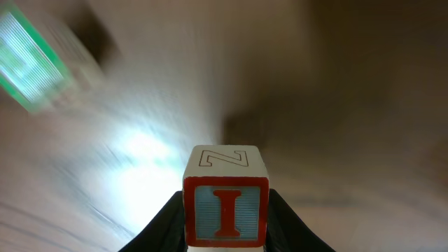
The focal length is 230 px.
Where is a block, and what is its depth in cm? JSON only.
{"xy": [226, 178], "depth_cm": 7.6}
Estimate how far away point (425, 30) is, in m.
0.121
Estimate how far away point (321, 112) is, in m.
0.130
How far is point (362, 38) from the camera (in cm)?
12.3
